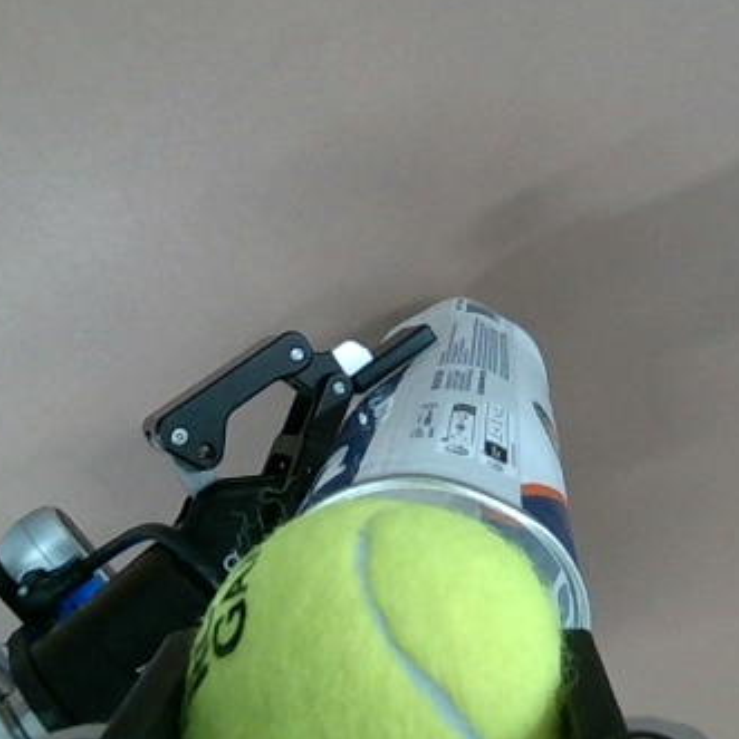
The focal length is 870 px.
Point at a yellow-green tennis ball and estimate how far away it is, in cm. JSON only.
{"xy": [373, 715], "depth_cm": 11.7}
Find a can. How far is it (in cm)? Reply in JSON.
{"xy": [454, 436], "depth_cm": 22.1}
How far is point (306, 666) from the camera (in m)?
0.121
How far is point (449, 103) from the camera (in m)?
0.386
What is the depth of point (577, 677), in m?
0.135
